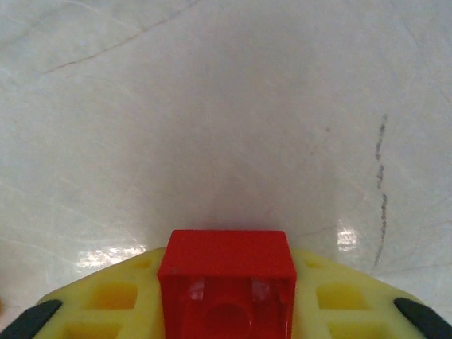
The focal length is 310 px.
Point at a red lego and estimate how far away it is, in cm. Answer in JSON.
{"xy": [227, 281], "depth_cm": 7.4}
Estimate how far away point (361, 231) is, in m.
0.091
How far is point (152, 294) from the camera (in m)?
0.069
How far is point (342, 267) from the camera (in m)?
0.077
